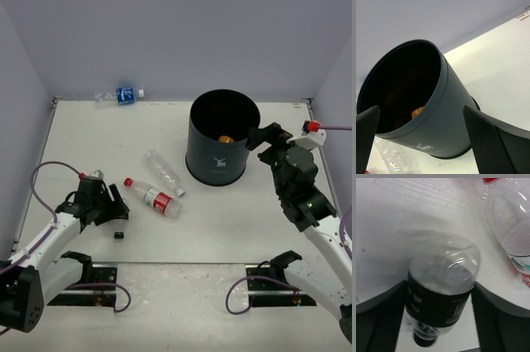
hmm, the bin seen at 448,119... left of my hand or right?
Right
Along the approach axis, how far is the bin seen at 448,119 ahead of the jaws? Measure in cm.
4.7 centimetres
